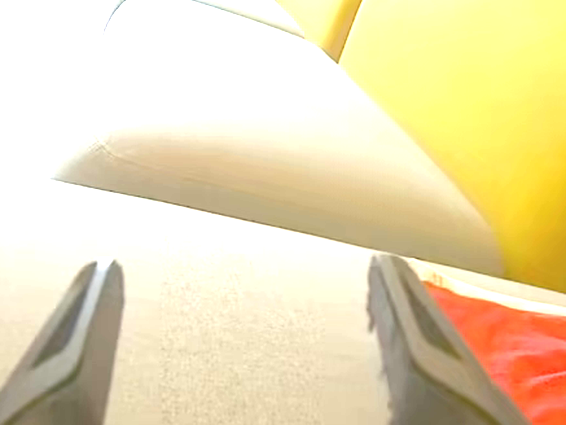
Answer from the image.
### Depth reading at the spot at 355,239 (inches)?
30.2 in

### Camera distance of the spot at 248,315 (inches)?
15.6 in

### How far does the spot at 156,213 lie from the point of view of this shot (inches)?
19.5 in

